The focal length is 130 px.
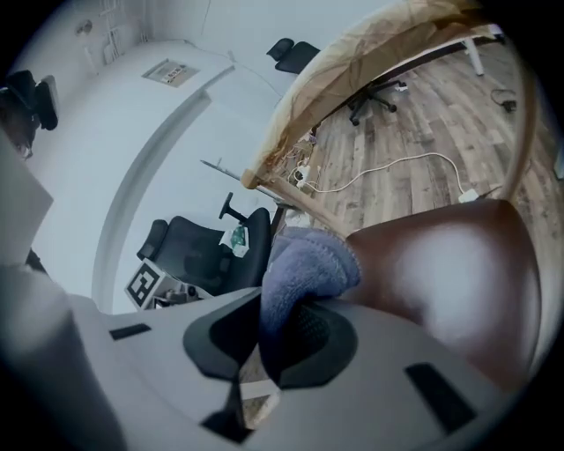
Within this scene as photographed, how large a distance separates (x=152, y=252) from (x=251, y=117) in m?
1.664

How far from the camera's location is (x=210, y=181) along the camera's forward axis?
110.4cm

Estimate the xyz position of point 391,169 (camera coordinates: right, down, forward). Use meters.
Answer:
(0.691, -0.329, 0.603)

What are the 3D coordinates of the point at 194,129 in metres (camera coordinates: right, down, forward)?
(-0.783, -0.941, 1.016)

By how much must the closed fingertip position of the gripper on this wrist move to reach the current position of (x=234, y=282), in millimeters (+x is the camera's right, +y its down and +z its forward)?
(-202, 248, 549)

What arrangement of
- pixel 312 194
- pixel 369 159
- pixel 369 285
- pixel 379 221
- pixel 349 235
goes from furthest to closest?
1. pixel 312 194
2. pixel 369 159
3. pixel 379 221
4. pixel 349 235
5. pixel 369 285

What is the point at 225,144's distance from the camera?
116.6 centimetres

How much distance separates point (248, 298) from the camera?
0.272 ft

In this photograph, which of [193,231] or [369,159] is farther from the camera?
[193,231]

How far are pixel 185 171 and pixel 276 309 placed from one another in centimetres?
132.2

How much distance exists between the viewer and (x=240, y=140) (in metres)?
1.241

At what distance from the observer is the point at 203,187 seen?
1073 millimetres

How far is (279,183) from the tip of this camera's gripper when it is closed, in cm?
15.0

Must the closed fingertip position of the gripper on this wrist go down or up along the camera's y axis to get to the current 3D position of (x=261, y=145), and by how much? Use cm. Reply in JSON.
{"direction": "up", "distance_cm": 15.4}

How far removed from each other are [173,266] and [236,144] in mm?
1256

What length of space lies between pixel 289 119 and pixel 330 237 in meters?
0.134

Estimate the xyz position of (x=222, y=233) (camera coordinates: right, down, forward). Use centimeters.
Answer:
(-41.5, 6.9, 102.1)

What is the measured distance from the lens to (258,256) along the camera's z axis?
59.1 cm

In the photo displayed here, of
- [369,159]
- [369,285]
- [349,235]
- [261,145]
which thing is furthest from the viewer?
[369,159]

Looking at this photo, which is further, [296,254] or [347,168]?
[347,168]

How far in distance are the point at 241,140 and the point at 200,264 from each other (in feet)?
4.106

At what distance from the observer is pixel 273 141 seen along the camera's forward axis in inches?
5.71

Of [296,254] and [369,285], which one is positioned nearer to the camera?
[296,254]

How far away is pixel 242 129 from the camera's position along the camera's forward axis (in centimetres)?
124.7

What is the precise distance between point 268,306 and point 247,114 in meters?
1.805

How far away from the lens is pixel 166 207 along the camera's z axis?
3.045 feet

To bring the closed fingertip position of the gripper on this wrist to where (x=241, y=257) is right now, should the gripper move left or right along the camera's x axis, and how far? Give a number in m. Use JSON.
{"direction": "left", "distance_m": 0.175}
